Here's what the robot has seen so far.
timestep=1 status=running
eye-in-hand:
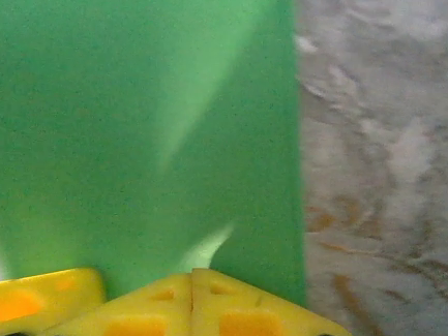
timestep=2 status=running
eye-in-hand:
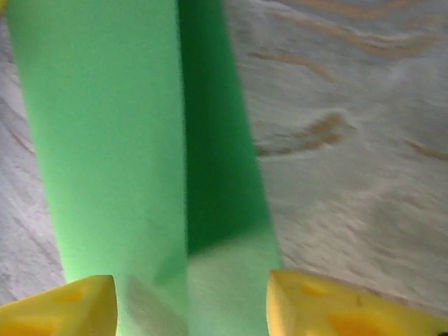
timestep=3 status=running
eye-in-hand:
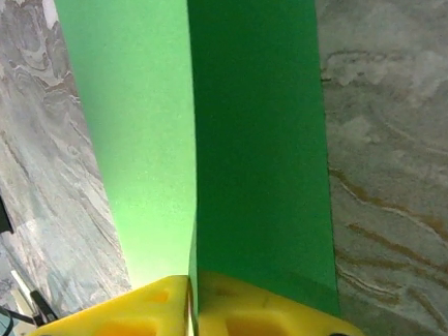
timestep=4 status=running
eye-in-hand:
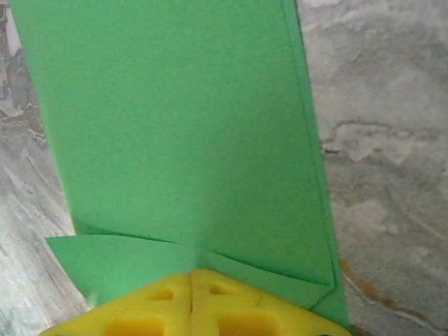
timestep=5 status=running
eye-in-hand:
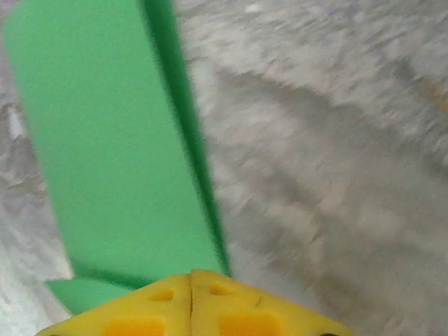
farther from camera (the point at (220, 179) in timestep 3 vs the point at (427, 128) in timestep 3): the point at (220, 179) in timestep 3
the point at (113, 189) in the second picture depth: 0.136 meters
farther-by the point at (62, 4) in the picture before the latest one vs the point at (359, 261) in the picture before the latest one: 0.043 meters
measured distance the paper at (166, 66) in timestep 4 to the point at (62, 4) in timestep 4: 0.048 meters
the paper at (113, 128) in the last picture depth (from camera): 0.133 meters
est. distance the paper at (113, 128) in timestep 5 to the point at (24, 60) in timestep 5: 0.072 meters
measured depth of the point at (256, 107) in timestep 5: 0.092 meters
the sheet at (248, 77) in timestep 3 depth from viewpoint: 0.080 meters
